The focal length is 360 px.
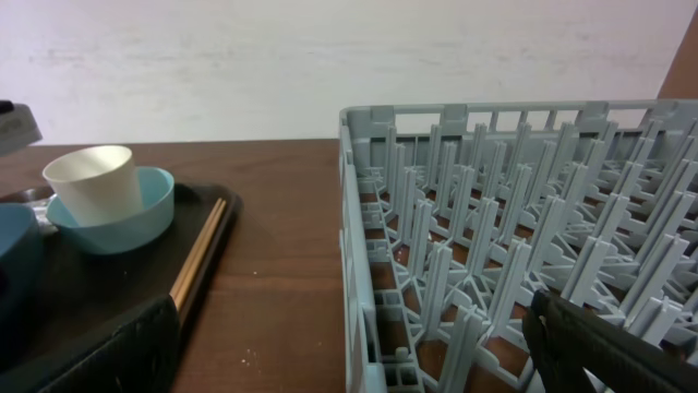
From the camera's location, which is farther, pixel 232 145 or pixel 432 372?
pixel 232 145

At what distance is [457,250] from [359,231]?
0.171m

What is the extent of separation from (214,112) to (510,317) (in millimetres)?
525

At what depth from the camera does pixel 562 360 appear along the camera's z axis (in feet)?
0.270

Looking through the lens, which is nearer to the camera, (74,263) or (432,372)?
(432,372)

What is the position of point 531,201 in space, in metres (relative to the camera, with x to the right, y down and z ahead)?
(0.216, 0.007, 0.409)

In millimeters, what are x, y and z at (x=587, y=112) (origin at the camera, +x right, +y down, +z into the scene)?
(313, -106, 454)

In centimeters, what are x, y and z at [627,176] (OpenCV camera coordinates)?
(26.0, -1.7, 32.3)

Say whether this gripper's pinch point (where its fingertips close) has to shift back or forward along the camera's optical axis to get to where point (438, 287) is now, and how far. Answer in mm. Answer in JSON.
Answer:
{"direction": "forward", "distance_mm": 150}

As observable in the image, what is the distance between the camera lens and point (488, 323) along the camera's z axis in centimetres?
26.7

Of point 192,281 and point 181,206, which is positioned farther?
point 181,206

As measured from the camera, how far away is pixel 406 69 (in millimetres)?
561

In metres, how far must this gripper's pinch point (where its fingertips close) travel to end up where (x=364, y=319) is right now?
0.082

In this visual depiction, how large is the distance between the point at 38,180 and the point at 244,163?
0.949 feet

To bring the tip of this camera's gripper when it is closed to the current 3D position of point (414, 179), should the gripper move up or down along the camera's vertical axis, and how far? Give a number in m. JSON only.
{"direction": "up", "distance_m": 0.050}

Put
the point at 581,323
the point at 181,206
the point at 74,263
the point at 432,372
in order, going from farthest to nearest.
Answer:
1. the point at 181,206
2. the point at 74,263
3. the point at 432,372
4. the point at 581,323

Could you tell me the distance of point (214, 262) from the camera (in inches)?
13.82

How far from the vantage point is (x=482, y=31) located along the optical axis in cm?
53.4

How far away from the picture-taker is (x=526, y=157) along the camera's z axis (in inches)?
18.23

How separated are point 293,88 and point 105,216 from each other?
1.103ft

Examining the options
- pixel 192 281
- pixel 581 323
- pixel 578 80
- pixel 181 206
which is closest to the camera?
pixel 581 323

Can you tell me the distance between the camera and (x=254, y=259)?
0.358 meters

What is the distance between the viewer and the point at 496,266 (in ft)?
1.086

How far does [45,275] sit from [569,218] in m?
0.529

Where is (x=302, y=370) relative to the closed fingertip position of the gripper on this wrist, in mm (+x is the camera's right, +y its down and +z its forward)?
(-31, 92, 161)

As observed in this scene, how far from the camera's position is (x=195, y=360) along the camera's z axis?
26.2cm

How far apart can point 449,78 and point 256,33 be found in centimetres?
30.9
